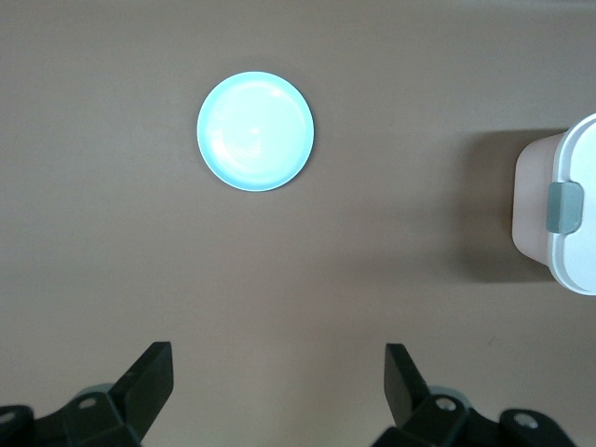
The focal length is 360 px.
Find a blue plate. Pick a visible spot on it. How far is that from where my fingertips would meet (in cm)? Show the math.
Where the fingertips would meet: pixel (278, 363), depth ≈ 16.4 cm
Blue plate: pixel (255, 128), depth ≈ 57.9 cm
Ahead = object depth - fingertip depth = 57.9 - 16.4 = 41.5 cm
Right of the fingertips ≈ -6.2 cm
Down from the fingertips ≈ -22.2 cm
Total distance = sqrt(ahead^2 + right^2 + down^2) = sqrt(41.5^2 + (-6.2)^2 + (-22.2)^2) = 47.5 cm
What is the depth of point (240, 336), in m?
0.64
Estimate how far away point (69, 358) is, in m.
0.65
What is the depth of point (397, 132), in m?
0.59
